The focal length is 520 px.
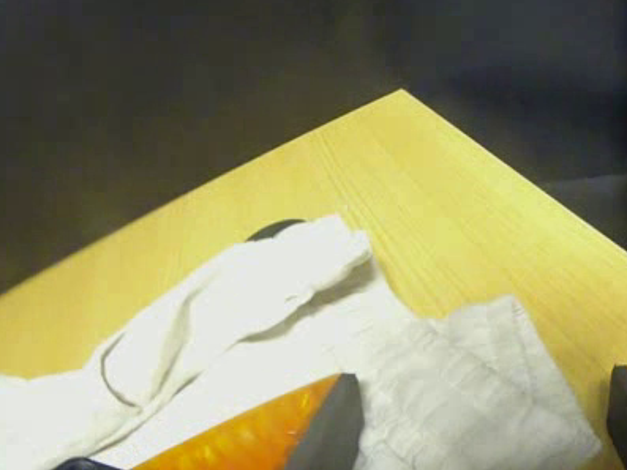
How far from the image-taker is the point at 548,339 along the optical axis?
5.12 inches

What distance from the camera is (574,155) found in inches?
14.19

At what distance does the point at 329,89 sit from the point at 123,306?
192 mm

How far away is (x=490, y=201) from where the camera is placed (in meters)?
0.183

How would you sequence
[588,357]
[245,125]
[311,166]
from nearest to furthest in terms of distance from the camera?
[588,357]
[311,166]
[245,125]

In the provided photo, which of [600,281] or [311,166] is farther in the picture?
[311,166]

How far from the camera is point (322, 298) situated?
184mm

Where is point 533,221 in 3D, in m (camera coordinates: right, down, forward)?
(0.076, -0.004, 0.165)

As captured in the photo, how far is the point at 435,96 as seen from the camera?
1.092ft

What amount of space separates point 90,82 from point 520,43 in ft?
0.908

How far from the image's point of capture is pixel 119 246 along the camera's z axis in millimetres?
304

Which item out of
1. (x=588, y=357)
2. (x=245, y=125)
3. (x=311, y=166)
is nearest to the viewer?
(x=588, y=357)

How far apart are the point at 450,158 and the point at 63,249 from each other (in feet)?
0.923

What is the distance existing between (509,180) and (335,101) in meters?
0.164

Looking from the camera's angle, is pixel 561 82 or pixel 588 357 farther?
pixel 561 82

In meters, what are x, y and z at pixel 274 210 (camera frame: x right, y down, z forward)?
(-0.020, -0.013, 0.250)

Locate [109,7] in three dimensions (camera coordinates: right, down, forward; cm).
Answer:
(-11.7, -12.6, 22.9)

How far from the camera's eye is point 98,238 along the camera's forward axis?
0.345m

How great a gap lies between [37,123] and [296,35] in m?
0.168

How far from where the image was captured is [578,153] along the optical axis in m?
0.358

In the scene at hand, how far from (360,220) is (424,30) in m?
0.166

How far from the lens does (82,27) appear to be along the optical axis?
0.760ft

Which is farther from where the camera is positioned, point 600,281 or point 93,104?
point 93,104
